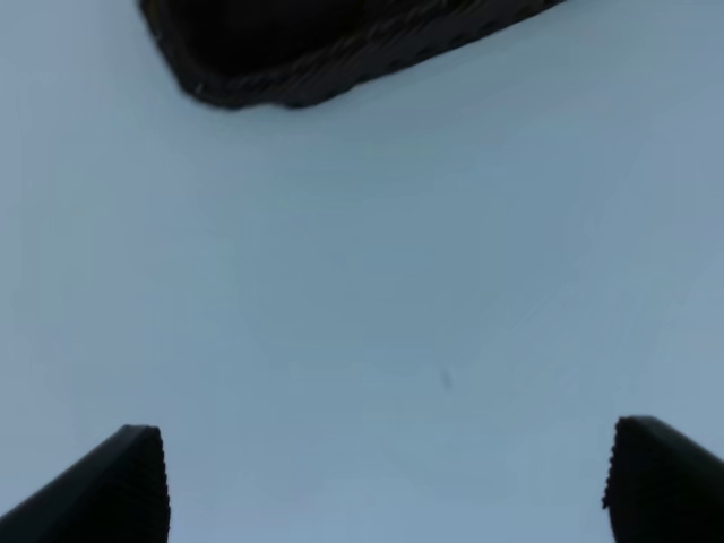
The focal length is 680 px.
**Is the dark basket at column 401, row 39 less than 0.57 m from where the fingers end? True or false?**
true

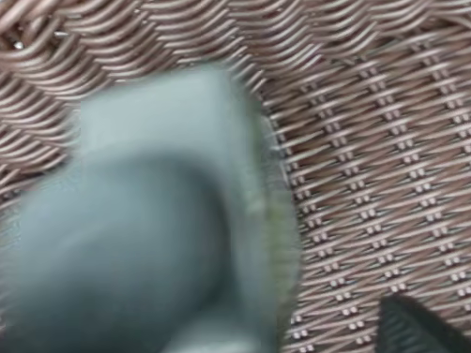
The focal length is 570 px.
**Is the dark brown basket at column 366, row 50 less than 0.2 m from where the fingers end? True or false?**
true

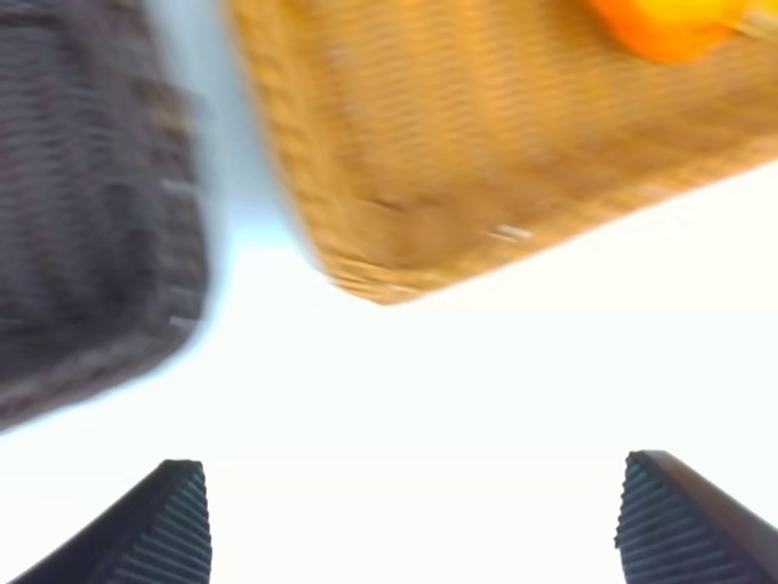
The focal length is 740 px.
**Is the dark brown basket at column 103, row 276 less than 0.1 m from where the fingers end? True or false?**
false

